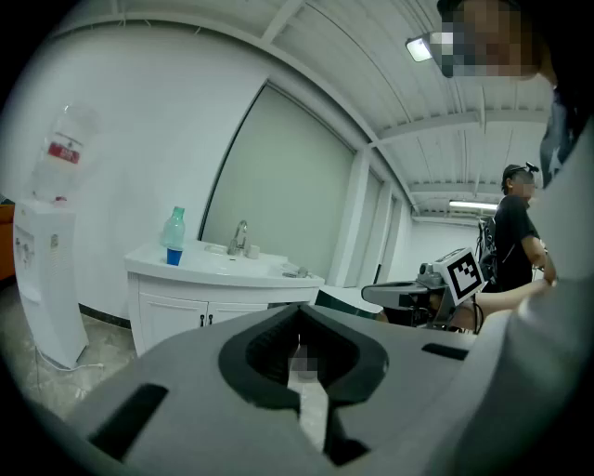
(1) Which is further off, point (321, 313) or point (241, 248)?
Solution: Point (241, 248)
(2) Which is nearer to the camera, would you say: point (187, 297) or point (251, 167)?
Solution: Point (187, 297)
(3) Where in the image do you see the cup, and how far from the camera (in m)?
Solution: (173, 256), 0.446 m
